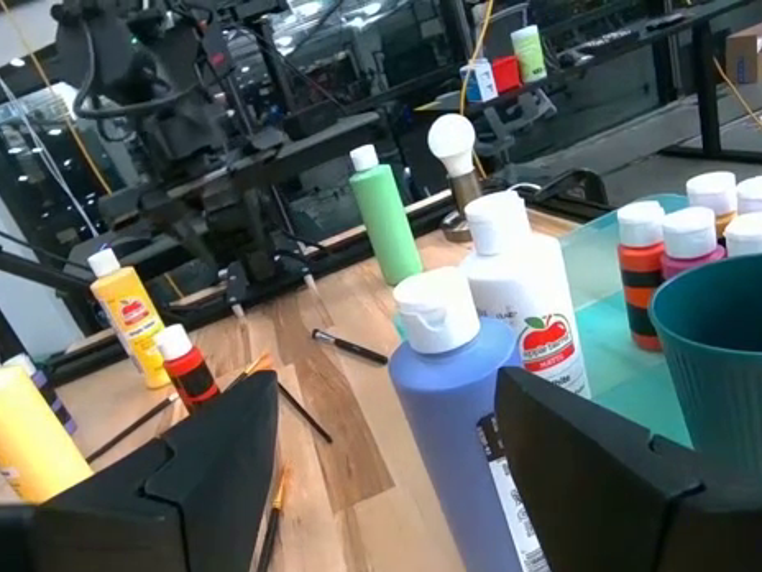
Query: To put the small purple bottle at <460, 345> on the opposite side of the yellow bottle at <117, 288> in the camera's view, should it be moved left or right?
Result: left
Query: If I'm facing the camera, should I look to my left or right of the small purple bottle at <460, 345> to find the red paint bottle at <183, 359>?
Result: right
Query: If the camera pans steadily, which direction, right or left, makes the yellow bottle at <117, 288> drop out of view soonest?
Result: right
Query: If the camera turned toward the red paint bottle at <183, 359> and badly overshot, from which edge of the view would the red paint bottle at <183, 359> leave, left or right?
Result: right
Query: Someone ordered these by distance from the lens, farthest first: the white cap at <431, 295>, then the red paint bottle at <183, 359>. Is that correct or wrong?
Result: wrong
